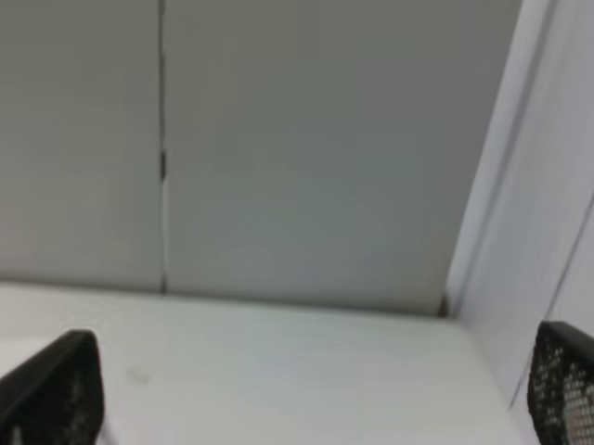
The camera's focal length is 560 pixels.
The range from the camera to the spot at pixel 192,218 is 72.4 cm.
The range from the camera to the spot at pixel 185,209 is 71.8 cm.
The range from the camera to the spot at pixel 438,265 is 75.2 cm.
